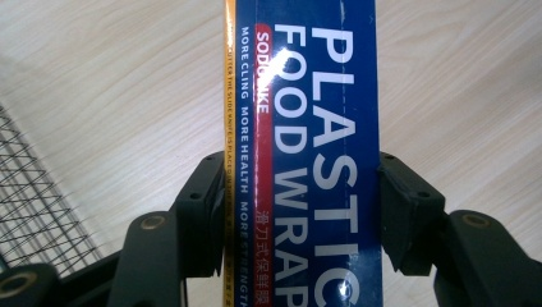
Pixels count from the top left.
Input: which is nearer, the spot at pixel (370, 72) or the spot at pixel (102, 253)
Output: the spot at pixel (370, 72)
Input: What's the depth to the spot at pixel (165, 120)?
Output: roughly 24.2 cm
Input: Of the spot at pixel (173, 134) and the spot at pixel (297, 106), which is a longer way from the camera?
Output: the spot at pixel (173, 134)
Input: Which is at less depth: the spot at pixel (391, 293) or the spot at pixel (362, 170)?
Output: the spot at pixel (362, 170)
